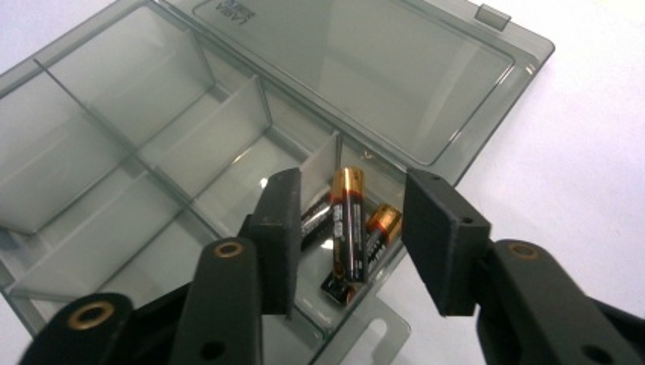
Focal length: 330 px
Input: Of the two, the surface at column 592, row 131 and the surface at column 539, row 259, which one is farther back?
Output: The surface at column 592, row 131 is farther.
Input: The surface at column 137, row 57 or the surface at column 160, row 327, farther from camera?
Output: The surface at column 137, row 57 is deeper.
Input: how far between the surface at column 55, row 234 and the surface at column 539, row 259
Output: About 20.7 centimetres.
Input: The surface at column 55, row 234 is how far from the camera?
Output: I'd say 16.8 centimetres.
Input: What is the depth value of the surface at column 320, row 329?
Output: 14.5 centimetres from the camera.
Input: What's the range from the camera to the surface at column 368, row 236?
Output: The camera is 14.7 centimetres from the surface at column 368, row 236.
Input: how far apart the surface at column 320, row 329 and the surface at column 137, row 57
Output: Roughly 18.5 centimetres in a straight line.
